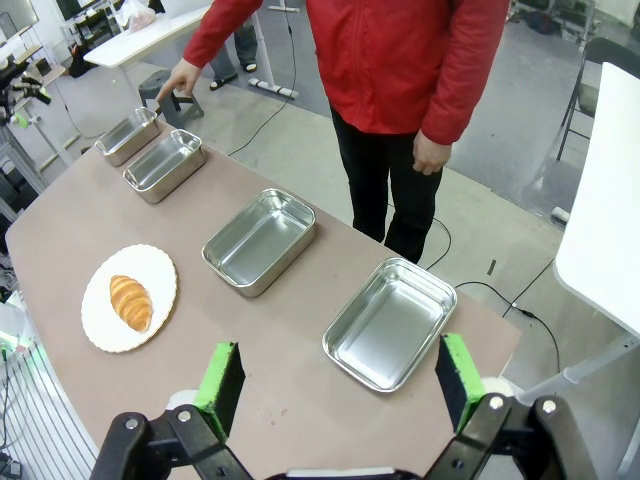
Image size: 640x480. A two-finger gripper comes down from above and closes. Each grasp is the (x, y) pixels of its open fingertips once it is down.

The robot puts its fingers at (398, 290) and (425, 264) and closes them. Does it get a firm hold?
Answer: Yes

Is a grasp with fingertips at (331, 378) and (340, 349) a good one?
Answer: No

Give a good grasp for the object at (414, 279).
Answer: [[348, 290], [377, 309]]

